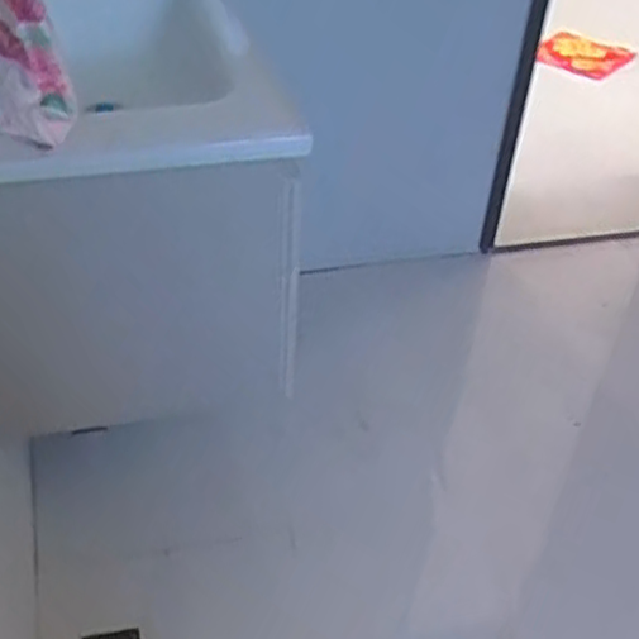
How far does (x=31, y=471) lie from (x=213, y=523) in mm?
354

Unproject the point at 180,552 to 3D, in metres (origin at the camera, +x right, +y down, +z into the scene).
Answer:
(-0.261, 0.437, 1.615)

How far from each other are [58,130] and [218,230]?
0.303 metres

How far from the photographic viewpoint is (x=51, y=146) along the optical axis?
3.435ft

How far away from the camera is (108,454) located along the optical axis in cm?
154.5

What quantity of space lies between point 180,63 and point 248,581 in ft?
3.166

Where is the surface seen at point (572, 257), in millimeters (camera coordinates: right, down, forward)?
(595, -145, 2092)

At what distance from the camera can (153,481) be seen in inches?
62.31

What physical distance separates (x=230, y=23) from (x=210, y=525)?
0.894 m

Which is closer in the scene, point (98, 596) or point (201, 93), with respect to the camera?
point (201, 93)

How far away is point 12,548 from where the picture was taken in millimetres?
1436

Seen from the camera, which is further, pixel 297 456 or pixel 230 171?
pixel 297 456

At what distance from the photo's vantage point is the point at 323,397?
1735 millimetres

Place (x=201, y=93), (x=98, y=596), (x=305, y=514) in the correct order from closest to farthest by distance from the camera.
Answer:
(x=201, y=93) → (x=98, y=596) → (x=305, y=514)

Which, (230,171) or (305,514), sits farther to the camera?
(305,514)

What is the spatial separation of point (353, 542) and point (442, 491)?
226 mm

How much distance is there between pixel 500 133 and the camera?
7.275 ft

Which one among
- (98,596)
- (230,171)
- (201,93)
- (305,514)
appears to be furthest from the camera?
(305,514)

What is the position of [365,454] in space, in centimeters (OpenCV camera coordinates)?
(9.4, 27.9, 179.8)

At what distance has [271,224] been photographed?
126.0 centimetres

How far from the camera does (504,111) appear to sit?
6.851ft

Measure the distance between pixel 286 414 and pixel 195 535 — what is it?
29.4cm

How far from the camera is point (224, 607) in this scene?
1.665 m
